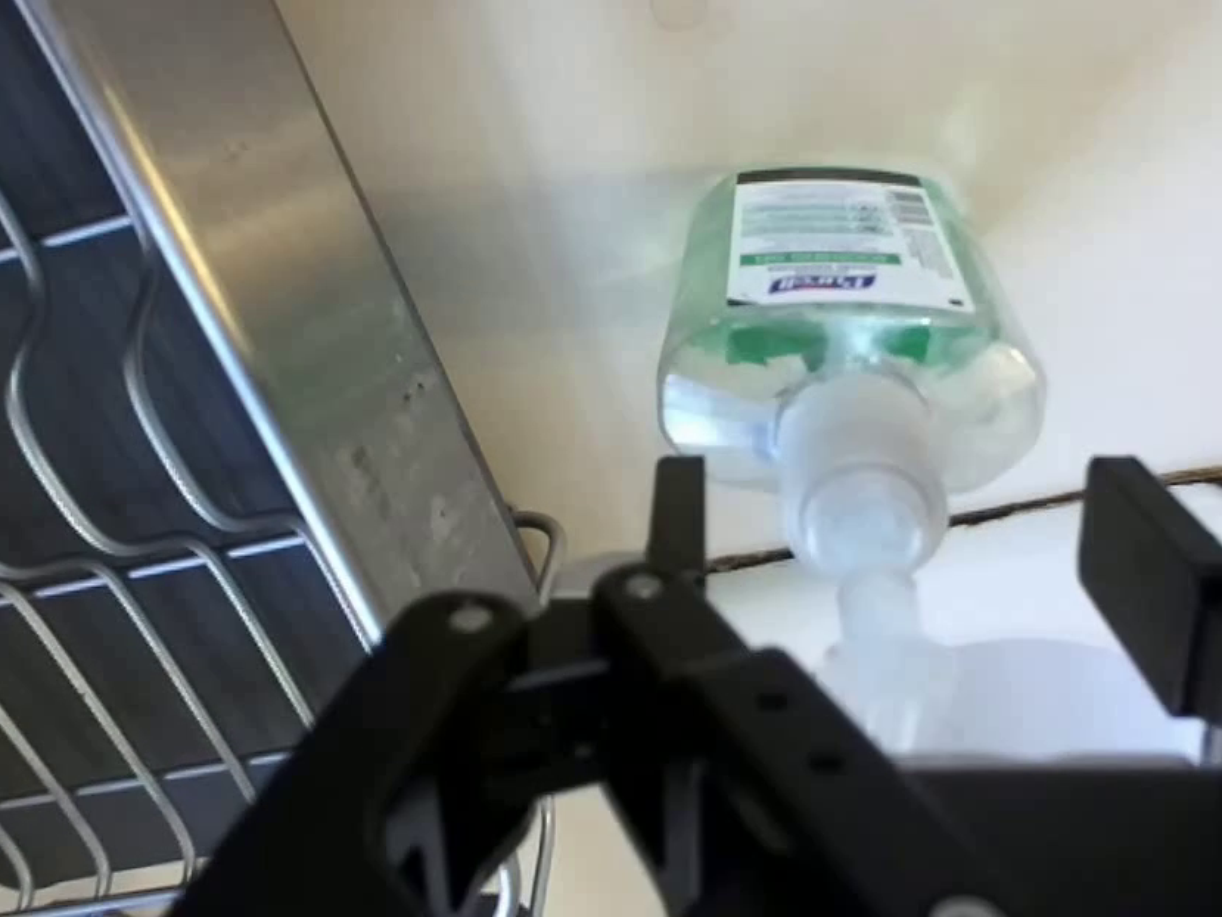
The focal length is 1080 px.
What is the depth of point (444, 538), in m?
0.239
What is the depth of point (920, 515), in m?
0.168
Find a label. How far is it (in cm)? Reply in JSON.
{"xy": [840, 236], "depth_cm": 22.5}
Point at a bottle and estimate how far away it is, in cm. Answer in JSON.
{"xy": [852, 391], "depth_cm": 18.7}
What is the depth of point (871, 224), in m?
0.231
